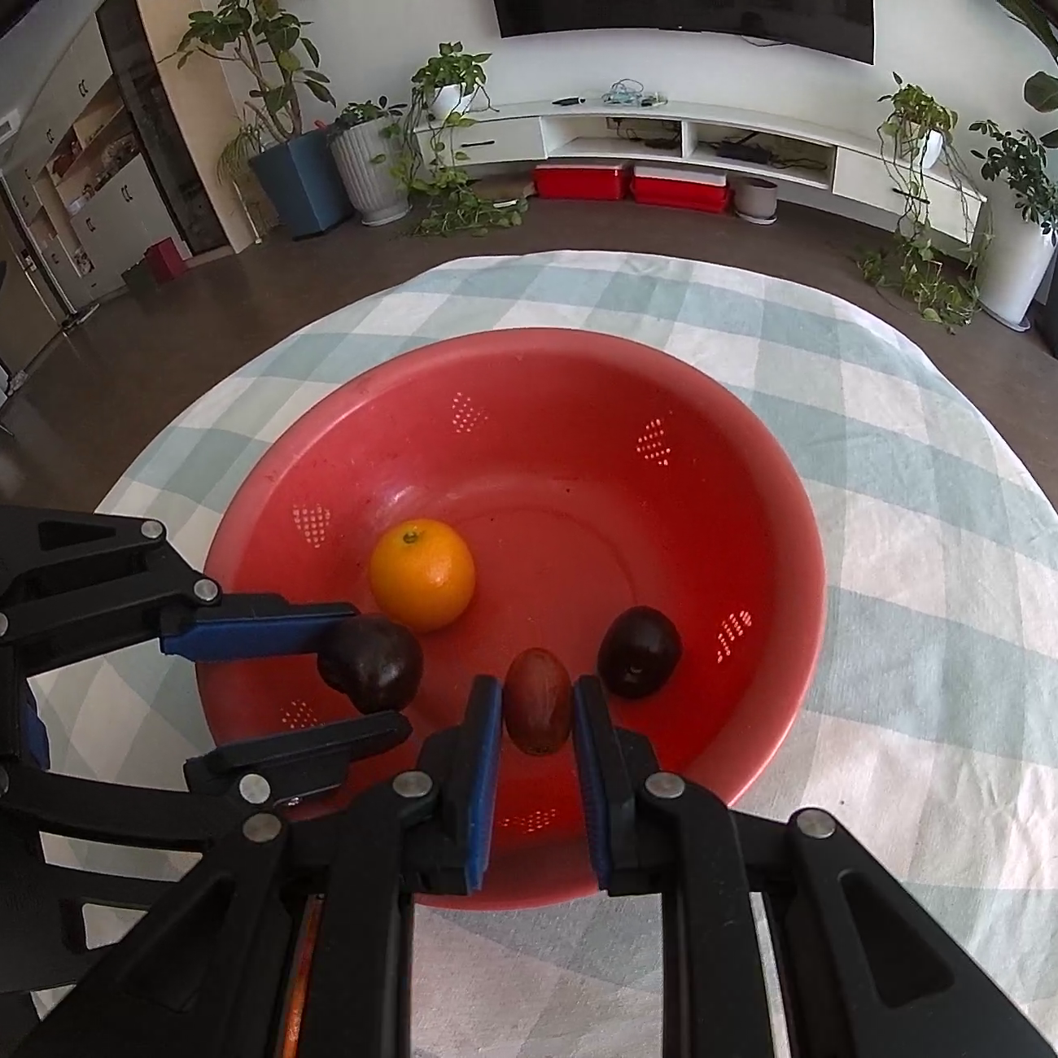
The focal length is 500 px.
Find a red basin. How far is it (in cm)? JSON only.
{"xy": [777, 522], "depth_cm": 13.0}
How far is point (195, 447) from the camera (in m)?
0.276
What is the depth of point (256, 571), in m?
0.157
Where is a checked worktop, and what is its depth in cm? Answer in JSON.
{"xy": [940, 570], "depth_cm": 16.8}
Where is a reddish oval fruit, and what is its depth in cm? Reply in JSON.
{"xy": [537, 710], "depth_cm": 11.7}
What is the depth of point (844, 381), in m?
0.233
